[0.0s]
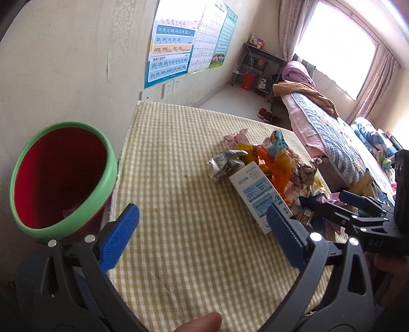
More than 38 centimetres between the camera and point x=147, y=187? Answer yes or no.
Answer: No.
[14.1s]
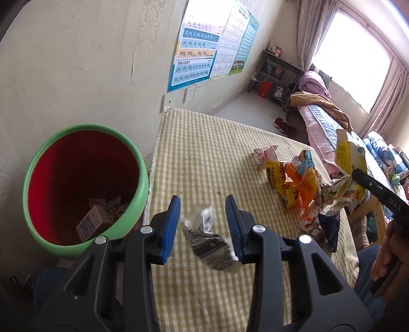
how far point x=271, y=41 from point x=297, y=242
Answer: Approximately 279.2 centimetres.
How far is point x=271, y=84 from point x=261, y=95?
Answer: Approximately 24.6 centimetres.
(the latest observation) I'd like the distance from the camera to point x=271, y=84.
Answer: Approximately 206.5 centimetres.
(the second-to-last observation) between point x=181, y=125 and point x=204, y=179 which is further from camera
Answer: Point x=181, y=125.
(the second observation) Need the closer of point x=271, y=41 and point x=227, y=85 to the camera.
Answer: Point x=227, y=85.
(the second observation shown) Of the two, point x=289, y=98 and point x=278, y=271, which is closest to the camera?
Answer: Point x=278, y=271.
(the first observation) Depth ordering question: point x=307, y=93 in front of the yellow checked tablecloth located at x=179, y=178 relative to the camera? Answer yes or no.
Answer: No.
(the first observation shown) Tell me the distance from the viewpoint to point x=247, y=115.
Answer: Approximately 161.0 centimetres.
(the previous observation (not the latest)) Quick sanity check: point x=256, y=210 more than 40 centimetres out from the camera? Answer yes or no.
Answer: No.
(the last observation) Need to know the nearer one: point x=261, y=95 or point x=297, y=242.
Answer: Point x=297, y=242.
